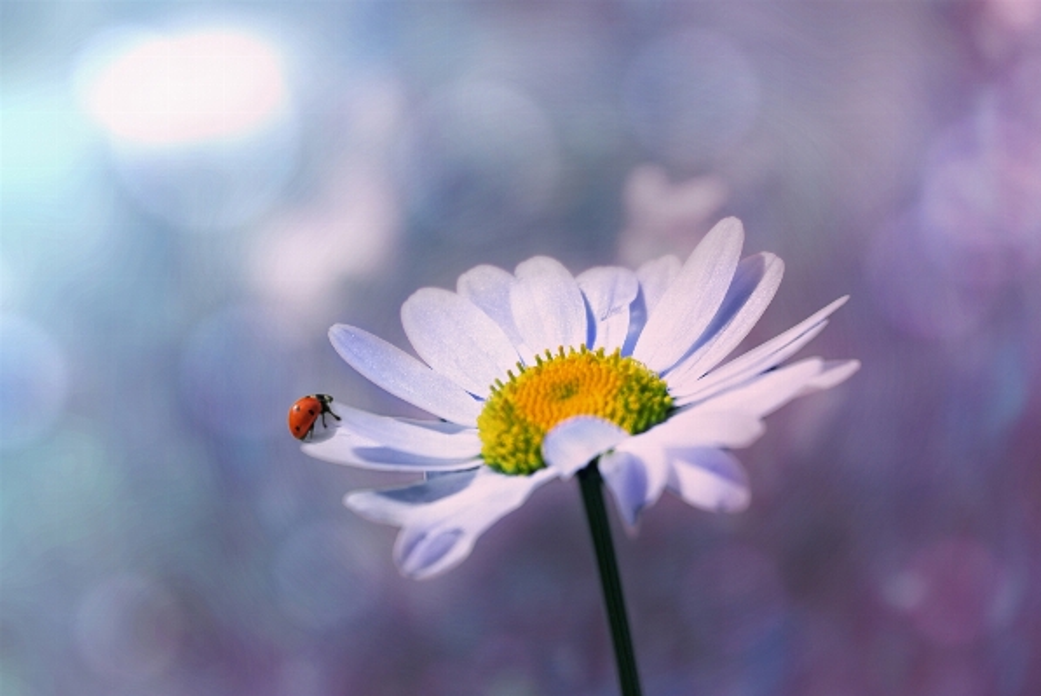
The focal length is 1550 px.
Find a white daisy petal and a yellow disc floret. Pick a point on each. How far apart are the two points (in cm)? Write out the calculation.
White daisy petal: at (381, 456), depth ≈ 17.4 cm
Yellow disc floret: at (564, 402), depth ≈ 18.4 cm
Gap across the image ≈ 2.2 cm
Depth gap = 18.4 − 17.4 = 1.0 cm
Straight-line distance = √(gap across the image² + depth gap²) = √(2.2² + 1.0²) = 2.4 cm
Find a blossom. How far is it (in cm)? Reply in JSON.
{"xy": [571, 391], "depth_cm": 18.6}
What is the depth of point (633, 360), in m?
0.19
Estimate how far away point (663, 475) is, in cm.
15.3
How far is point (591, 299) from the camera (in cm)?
20.8
